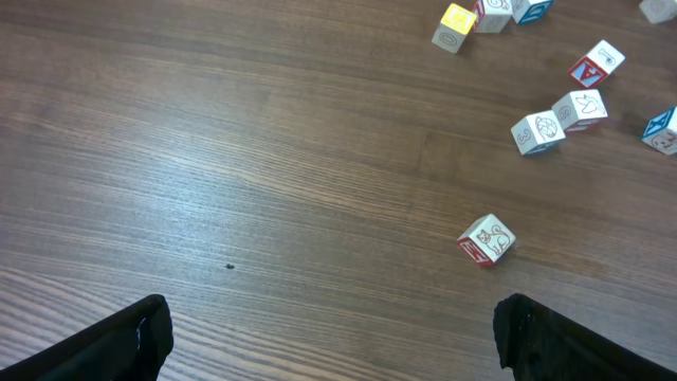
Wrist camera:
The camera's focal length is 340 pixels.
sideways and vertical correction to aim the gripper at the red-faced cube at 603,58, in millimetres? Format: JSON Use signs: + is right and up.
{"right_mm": 267, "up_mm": 42}
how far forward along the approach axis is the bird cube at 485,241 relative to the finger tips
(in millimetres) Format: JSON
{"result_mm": 167}
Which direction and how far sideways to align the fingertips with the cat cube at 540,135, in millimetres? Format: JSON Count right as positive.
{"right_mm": 186}
